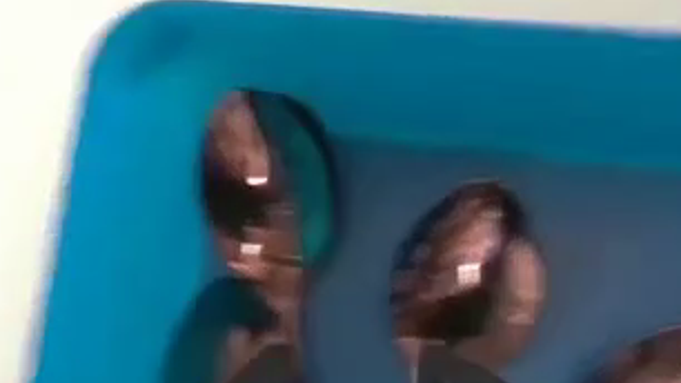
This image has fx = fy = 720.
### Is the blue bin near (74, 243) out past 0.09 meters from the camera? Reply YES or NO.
YES

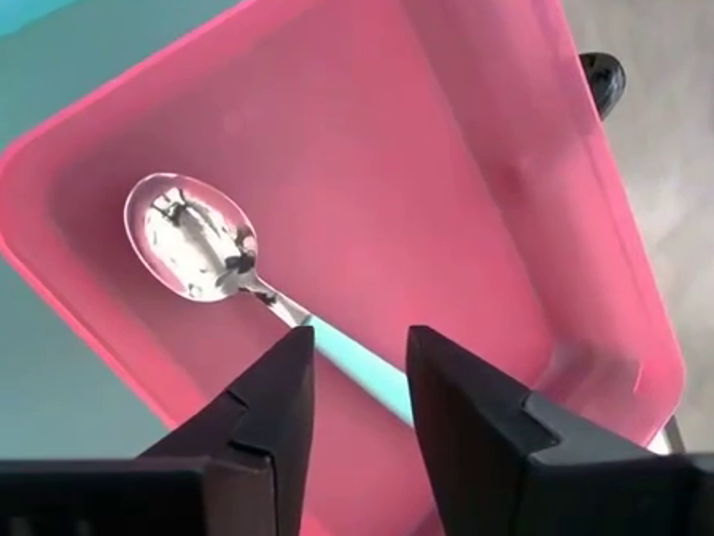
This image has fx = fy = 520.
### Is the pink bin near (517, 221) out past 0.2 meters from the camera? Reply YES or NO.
YES

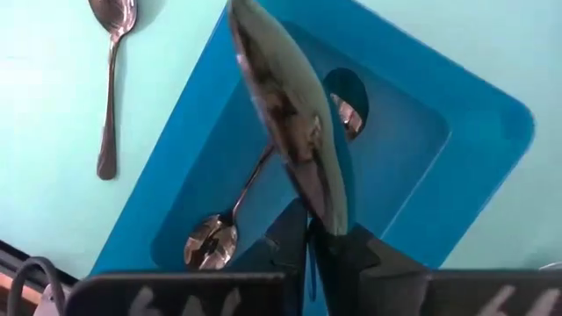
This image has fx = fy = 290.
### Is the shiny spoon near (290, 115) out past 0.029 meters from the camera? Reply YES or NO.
YES

